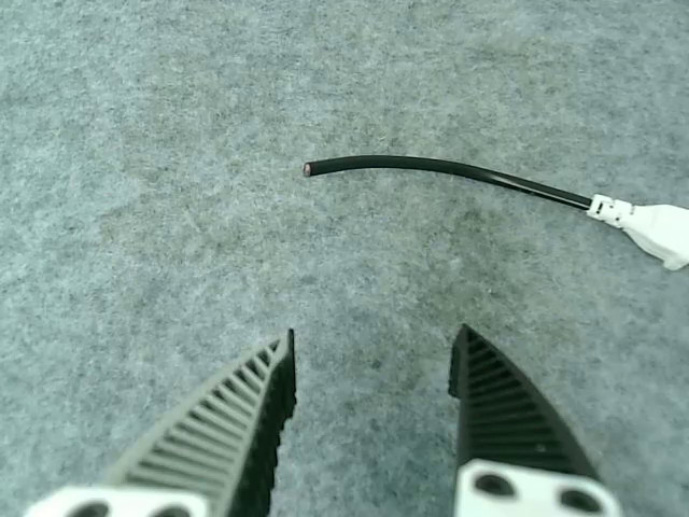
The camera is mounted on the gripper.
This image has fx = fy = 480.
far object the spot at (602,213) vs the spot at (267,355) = spot at (602,213)
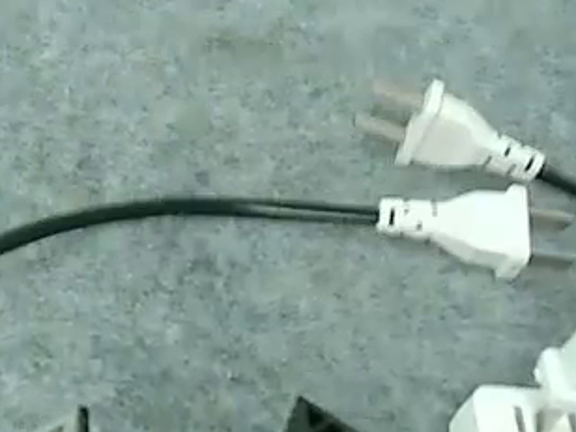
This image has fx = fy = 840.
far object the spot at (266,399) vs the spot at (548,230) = spot at (548,230)
